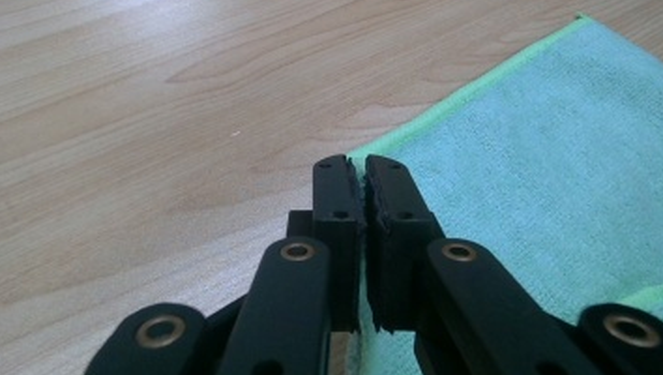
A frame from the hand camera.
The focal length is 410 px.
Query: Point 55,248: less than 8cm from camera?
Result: No
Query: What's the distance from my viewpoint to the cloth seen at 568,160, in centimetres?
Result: It's about 18.1cm away.
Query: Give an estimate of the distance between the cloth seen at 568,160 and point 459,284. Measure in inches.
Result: roughly 5.7in
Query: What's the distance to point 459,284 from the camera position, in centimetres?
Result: Around 6.6cm.
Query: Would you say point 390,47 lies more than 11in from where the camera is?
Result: No
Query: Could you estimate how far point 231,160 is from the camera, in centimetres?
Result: Maybe 15.6cm.
